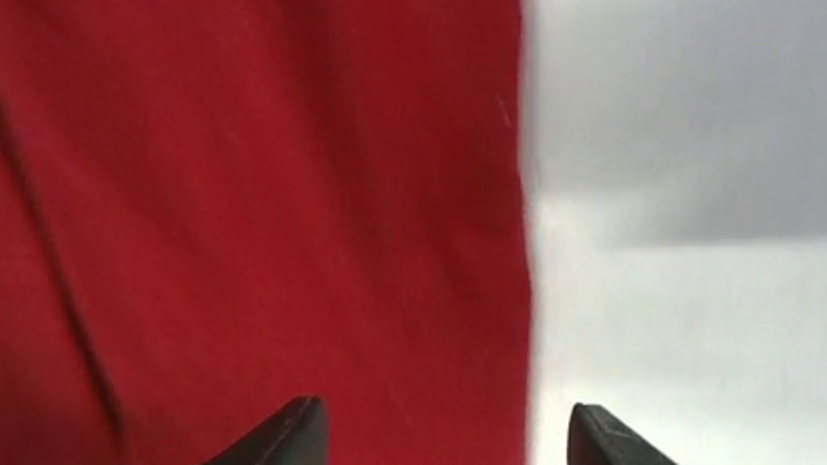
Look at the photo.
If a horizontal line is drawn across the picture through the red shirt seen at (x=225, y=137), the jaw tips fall below it.
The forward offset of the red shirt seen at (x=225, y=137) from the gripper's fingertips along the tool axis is 6 cm.
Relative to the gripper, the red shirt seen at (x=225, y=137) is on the left.
